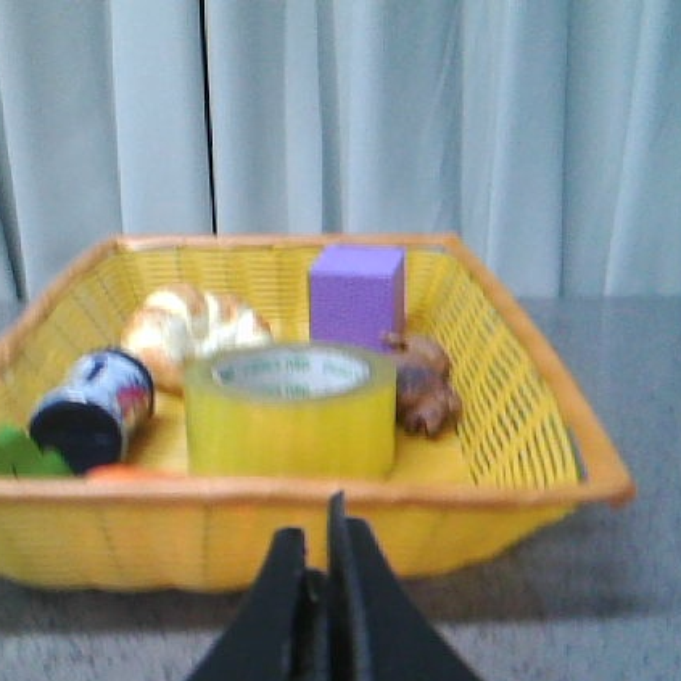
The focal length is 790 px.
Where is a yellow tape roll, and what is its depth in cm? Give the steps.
Position in the image: (301, 409)
Opposite edges: (185, 408), (393, 411)
Size in pixels = sqrt((393 - 185)**2 + (411 - 408)**2) = 208 px
Actual size ~ 10.2 cm
Distance from the camera = focal length * actual size / size in pixels = 790 * 10.2 / 208 = 38.7 cm
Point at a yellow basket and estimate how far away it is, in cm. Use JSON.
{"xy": [530, 454], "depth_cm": 34.7}
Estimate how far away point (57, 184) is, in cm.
74.9
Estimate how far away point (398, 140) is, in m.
0.725
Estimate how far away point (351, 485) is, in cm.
27.6
